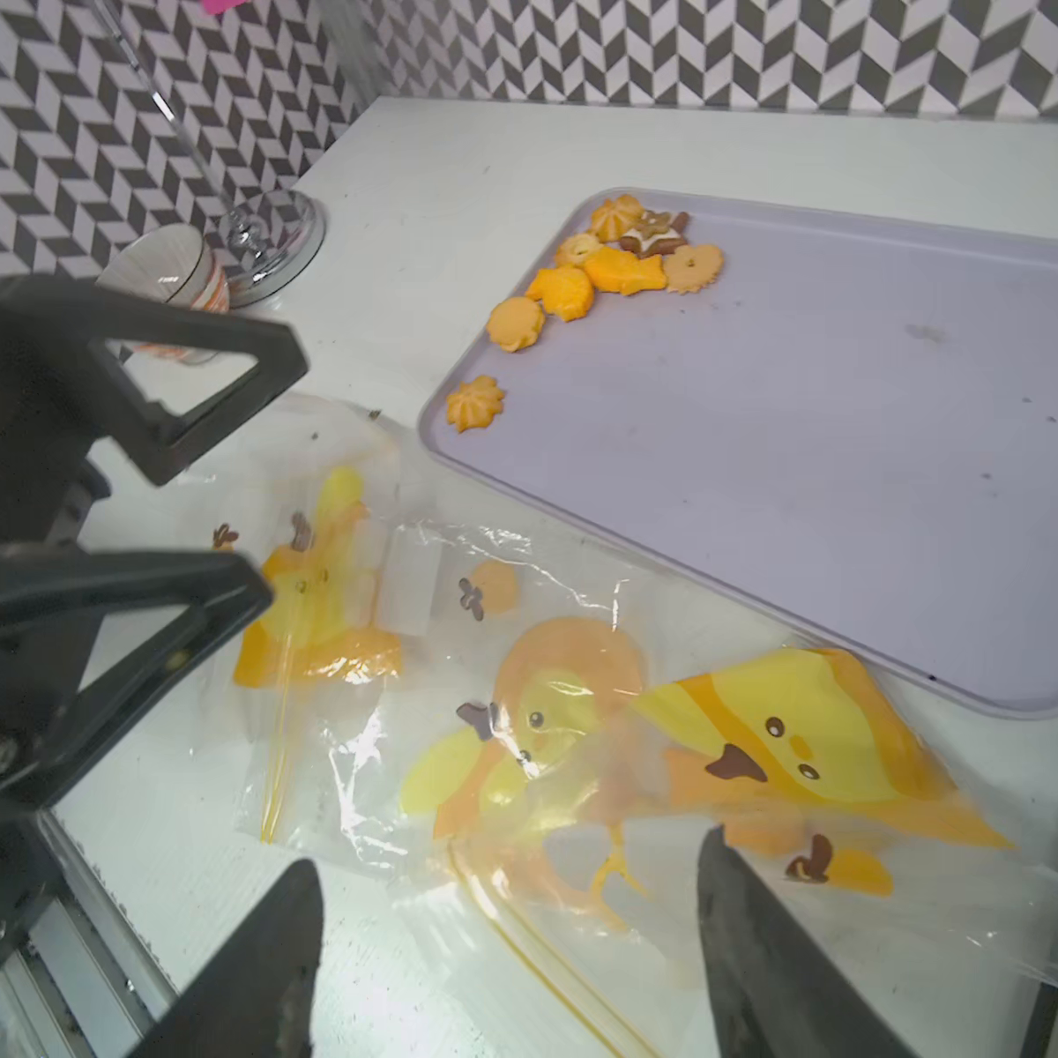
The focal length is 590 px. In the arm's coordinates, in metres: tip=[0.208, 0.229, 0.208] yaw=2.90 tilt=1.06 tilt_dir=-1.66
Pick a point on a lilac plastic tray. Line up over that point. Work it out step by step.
Lilac plastic tray: at (879, 431)
Going straight down, the gripper lands at: (579, 933)
Offset right in the picture ≈ 0.186 m
Offset up in the picture ≈ 0.220 m
Picture right, in the arm's axes = (cos(yaw), sin(yaw)) = (cos(2.90), sin(2.90)) = (-0.971, 0.239)
Picture up, in the arm's axes = (-sin(yaw), cos(yaw)) = (-0.239, -0.971)
Move = offset right * picture right + offset up * picture up = 0.186 * (-0.971, 0.239) + 0.220 * (-0.239, -0.971) = (-0.233, -0.169) m
Goal = tip + move = (0.208, 0.229) + (-0.233, -0.169) = (-0.025, 0.060) m
Distance to move = sqrt((-0.233)^2 + (-0.169)^2) = 0.288 m
Lined up before the move (within 0.02 m)? 0.288 >= 0.02, so no
